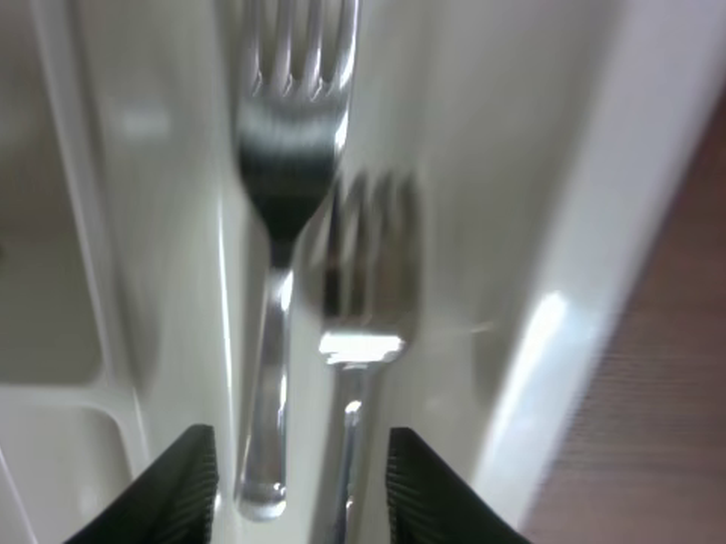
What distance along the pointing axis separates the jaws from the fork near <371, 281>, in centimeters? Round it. approximately 4 cm
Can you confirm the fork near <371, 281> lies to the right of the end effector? yes
